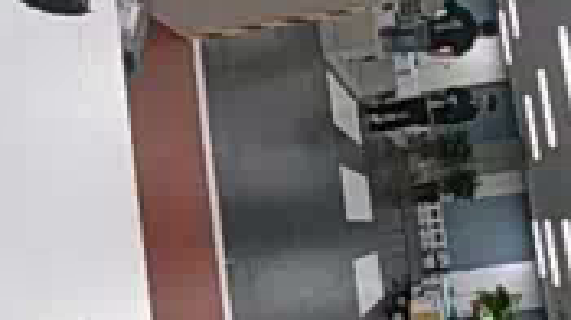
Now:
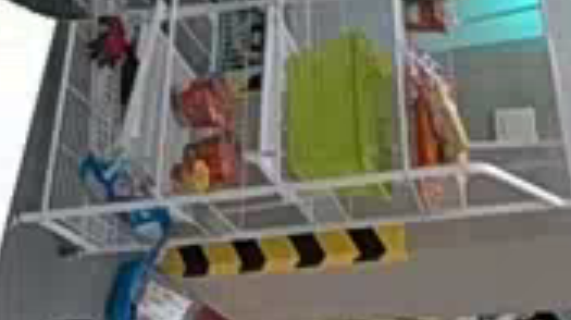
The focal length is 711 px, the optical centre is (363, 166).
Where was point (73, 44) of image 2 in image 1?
out of view
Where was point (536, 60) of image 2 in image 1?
out of view
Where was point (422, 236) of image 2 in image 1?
out of view
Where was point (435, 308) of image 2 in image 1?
out of view
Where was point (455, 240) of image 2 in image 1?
out of view
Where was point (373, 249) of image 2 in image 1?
out of view
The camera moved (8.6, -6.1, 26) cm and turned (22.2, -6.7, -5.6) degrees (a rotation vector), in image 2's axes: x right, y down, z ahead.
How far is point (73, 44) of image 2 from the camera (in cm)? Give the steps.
Match in image 1: out of view, so can't triangulate
Depth by eye ≈ 183.4 cm
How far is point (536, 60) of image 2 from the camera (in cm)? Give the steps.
Match in image 1: out of view, so can't triangulate
Depth by eye ≈ 230.4 cm
